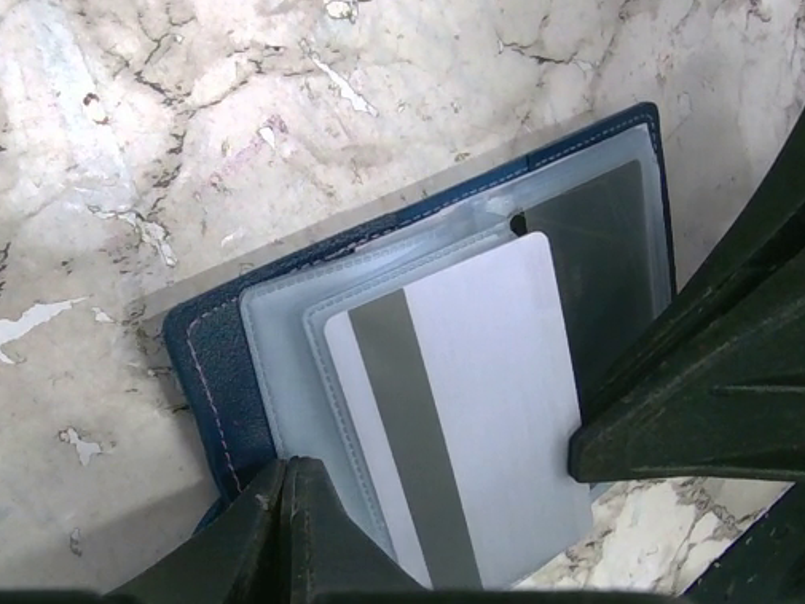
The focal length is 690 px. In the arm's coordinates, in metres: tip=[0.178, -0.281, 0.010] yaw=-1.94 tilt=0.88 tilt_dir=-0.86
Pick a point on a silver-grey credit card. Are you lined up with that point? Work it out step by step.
Silver-grey credit card: pixel (483, 394)
Where the gripper would land if it went straight down: (271, 465)
Error right in the image ≈ 0.045 m
Error up in the image ≈ 0.015 m
Image right, in the arm's axes = (cos(yaw), sin(yaw)) = (cos(-1.94), sin(-1.94)) = (-0.361, -0.933)
Image up, in the arm's axes = (-sin(yaw), cos(yaw)) = (0.933, -0.361)
Move = error right × image right + error up × image up = 0.045 × (-0.361, -0.933) + 0.015 × (0.933, -0.361) = (-0.002, -0.047) m
Goal = tip + move = (0.178, -0.281) + (-0.002, -0.047) = (0.176, -0.328) m
Length of the move = √((-0.002)² + (-0.047)²) = 0.047 m
Lined up (within 0.02 m)? 0.047 ≥ 0.02, so no
